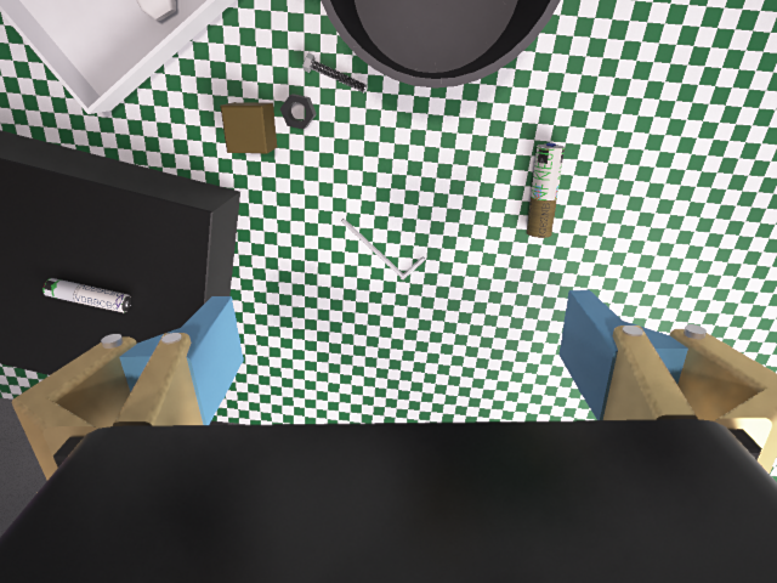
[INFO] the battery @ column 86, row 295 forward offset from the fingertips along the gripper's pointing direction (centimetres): 10
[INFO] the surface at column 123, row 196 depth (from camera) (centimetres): 25
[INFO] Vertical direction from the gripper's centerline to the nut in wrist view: up
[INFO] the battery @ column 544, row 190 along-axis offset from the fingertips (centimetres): 13
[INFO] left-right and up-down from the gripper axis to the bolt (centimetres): left by 3 and up by 7
